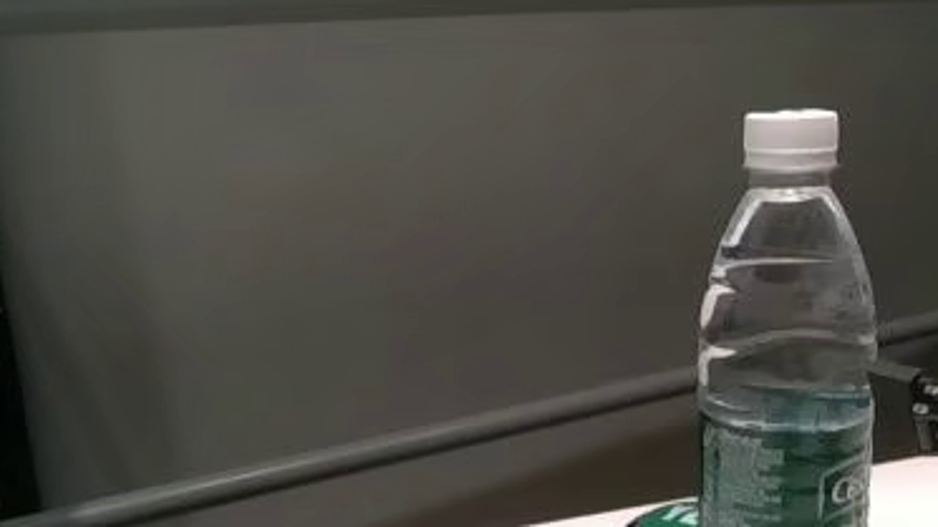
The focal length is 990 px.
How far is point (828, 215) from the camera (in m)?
0.331
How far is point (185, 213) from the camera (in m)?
0.835
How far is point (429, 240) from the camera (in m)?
0.935
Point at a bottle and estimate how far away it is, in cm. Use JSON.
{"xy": [787, 308], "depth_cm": 32.6}
